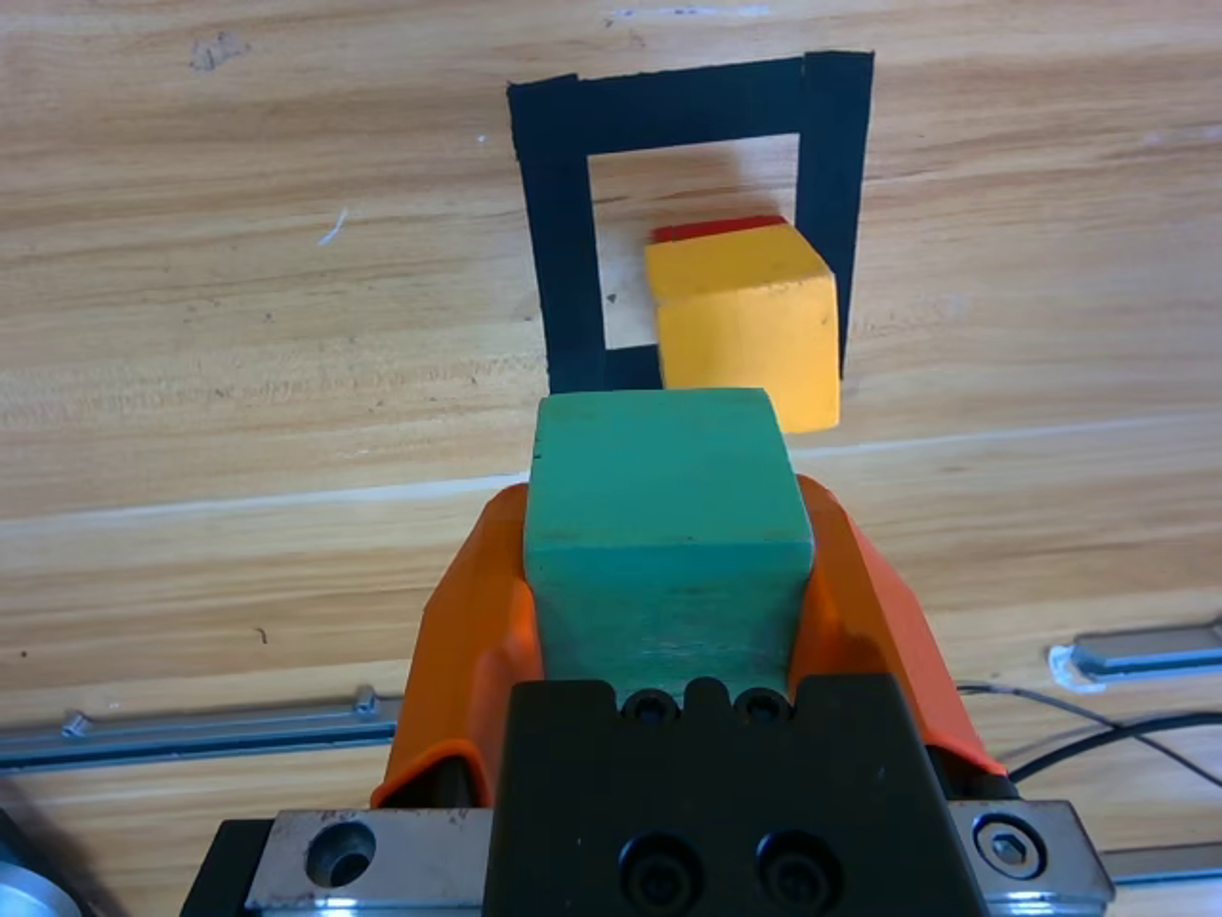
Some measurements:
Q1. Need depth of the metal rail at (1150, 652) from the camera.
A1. Approx. 332 millimeters.

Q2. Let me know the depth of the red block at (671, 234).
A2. Approx. 233 millimeters.

